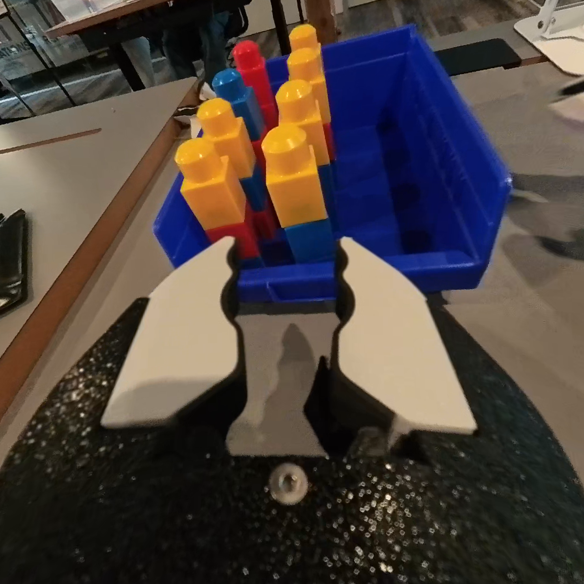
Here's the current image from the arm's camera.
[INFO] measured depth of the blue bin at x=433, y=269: 20.2 centimetres
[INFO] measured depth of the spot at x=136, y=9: 133.2 centimetres
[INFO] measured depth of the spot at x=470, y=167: 20.0 centimetres
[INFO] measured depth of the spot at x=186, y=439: 6.6 centimetres
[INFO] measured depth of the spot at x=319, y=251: 23.4 centimetres
